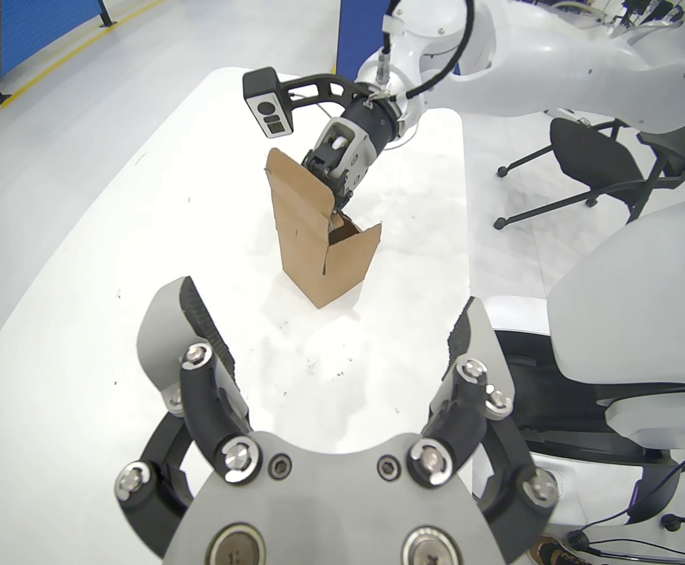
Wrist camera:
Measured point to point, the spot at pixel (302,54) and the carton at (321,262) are 274.9 cm apart.
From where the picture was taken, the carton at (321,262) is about 24.8 cm away.
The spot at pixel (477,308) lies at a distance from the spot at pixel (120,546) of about 35.8 cm.
